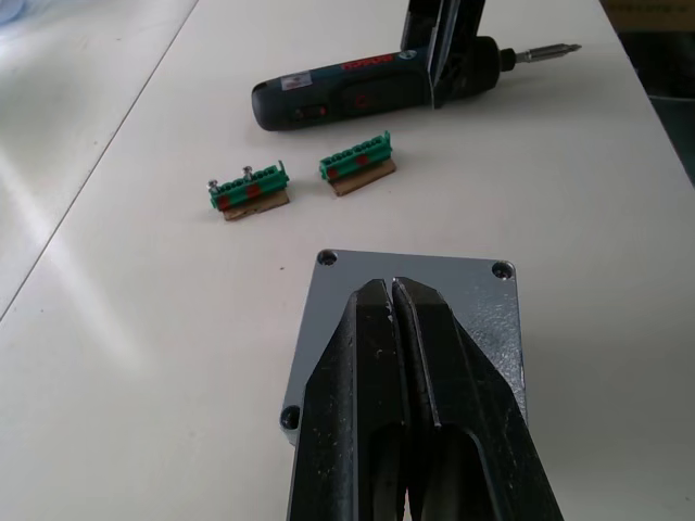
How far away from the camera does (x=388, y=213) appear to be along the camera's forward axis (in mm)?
255

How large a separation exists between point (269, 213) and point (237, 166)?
0.052m

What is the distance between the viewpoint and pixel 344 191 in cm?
26.5

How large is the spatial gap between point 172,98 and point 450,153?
0.234 meters

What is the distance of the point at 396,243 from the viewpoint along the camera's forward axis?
242mm

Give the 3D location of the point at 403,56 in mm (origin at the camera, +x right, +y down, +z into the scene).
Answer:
(36, -134, 281)

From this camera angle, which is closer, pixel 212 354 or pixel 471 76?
pixel 212 354

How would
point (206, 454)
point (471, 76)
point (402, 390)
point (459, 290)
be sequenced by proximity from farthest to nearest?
point (471, 76), point (206, 454), point (459, 290), point (402, 390)

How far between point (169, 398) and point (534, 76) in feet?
1.050

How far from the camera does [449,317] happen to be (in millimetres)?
72

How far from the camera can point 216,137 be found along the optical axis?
1.032 ft

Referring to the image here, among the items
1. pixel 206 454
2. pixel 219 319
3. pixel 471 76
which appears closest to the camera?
pixel 206 454

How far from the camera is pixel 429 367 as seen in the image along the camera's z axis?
0.063 m

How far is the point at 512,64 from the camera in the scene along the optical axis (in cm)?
28.5

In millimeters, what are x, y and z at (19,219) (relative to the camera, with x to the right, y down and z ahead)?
(-225, -27, 288)

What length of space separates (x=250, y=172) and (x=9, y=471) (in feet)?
0.615

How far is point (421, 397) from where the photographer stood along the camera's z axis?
0.061 m

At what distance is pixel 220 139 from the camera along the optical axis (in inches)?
12.29

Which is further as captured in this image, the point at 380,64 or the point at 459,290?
the point at 380,64

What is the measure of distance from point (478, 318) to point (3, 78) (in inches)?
19.29

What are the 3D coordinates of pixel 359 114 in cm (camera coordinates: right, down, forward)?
(0.8, -10.2, 30.0)

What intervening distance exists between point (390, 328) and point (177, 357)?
17.4cm

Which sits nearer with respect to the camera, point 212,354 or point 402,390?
point 402,390
